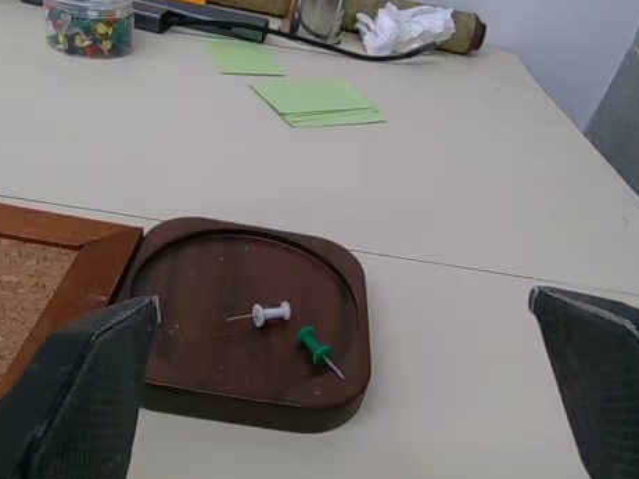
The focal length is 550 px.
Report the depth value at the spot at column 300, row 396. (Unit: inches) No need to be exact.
Roughly 7in
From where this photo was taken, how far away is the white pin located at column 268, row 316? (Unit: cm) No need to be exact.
Roughly 20cm
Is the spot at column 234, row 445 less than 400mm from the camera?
Yes
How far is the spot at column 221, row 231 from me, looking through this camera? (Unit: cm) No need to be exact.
Roughly 23cm
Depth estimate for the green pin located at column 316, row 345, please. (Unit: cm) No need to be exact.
Roughly 19cm
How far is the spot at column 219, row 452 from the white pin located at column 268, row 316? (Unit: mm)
Roughly 52mm
